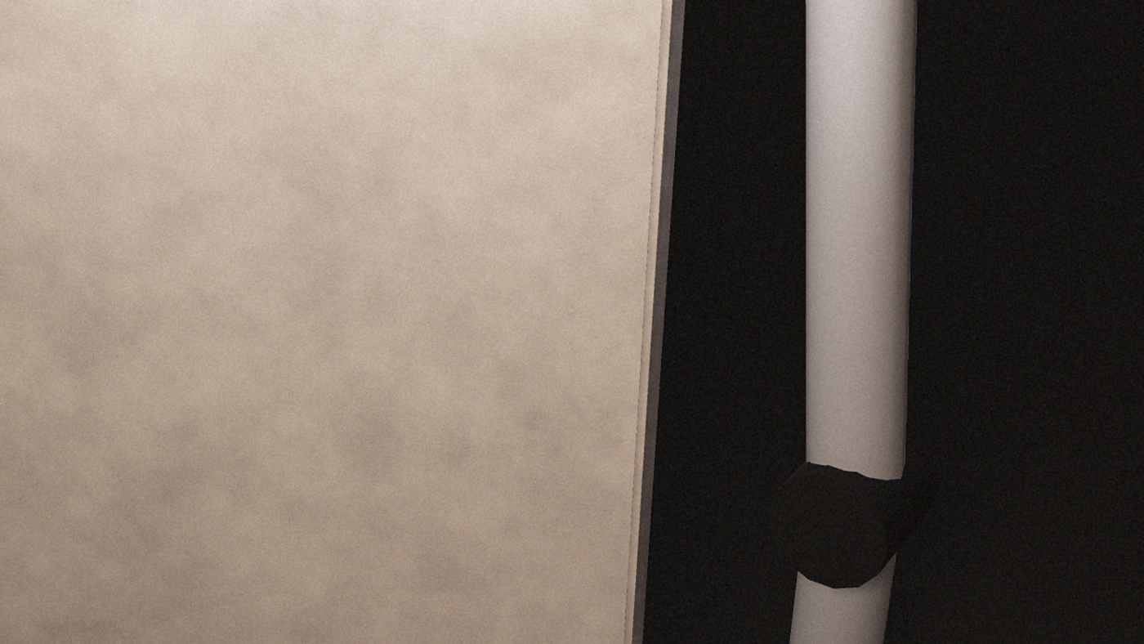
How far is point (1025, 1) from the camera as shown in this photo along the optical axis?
10.262 feet

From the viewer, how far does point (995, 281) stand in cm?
207.0

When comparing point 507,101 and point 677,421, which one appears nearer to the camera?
point 507,101

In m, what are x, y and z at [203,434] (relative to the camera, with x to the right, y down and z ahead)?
(-0.220, 0.067, 1.020)

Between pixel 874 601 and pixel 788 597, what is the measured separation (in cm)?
22.1

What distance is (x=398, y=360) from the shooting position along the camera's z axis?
38.69 inches

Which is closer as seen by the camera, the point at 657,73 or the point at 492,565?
the point at 657,73

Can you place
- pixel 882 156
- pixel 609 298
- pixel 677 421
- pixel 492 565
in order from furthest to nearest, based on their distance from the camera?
pixel 677 421 → pixel 882 156 → pixel 492 565 → pixel 609 298

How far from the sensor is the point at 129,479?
104.1 cm

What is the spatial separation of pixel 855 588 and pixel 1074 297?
896 mm

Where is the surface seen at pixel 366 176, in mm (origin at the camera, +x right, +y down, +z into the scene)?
(-112, -80, 932)

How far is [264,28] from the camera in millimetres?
899

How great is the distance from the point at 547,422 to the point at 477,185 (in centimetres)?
15.2

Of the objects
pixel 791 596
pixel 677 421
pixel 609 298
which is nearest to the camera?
pixel 609 298

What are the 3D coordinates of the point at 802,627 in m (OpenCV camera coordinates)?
(0.176, 0.233, 1.302)

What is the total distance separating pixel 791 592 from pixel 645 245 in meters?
0.646

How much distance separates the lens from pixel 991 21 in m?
3.009

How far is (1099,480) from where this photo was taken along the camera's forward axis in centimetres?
167.6

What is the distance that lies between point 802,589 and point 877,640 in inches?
2.78

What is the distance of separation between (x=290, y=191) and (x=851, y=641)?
59.1cm

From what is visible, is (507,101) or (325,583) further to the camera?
(325,583)

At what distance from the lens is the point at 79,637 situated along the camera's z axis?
1.102 meters

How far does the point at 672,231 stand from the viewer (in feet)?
7.110
